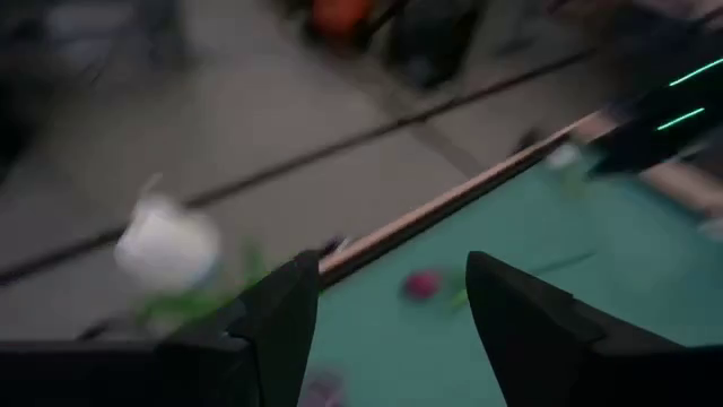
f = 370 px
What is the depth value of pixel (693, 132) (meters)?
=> 0.428m
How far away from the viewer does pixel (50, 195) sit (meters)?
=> 1.641m
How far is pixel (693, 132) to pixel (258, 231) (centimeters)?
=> 152.3cm
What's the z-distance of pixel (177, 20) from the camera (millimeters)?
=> 2415mm
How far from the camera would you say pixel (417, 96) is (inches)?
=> 102.8in
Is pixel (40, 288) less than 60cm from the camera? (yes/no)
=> no
